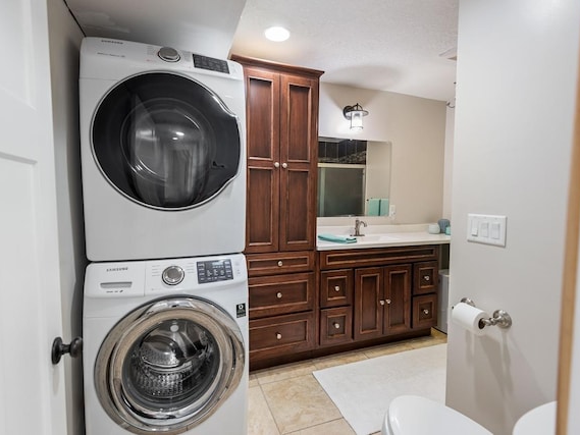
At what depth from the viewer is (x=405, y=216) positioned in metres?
3.37

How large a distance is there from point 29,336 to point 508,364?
1.51 meters

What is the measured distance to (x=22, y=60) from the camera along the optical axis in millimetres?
659

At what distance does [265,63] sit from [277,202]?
99cm

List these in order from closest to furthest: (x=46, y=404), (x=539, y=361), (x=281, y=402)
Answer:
(x=46, y=404), (x=539, y=361), (x=281, y=402)

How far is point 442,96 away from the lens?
10.9 feet

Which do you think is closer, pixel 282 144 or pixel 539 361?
pixel 539 361

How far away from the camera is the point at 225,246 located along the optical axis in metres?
1.43

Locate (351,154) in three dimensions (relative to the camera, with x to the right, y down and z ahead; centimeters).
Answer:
(63, -65, 307)

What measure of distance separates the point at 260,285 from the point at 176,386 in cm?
92

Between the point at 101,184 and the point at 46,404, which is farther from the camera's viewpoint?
the point at 101,184

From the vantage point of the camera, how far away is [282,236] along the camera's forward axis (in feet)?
7.34

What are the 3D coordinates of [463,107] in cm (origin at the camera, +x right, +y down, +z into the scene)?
(76, -48, 131)

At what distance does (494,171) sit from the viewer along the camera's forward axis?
118 cm

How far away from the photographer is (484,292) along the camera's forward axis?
124 centimetres

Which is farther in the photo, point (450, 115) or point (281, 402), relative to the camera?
point (450, 115)

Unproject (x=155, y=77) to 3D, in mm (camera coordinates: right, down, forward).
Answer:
(-574, -596, 1280)

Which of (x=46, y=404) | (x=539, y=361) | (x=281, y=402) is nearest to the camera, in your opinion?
(x=46, y=404)

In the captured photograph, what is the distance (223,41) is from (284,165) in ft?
3.02

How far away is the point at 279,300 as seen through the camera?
225cm

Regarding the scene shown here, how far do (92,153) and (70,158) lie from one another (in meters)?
0.13

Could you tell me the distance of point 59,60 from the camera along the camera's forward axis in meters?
1.16

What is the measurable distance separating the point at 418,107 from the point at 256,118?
83.9 inches
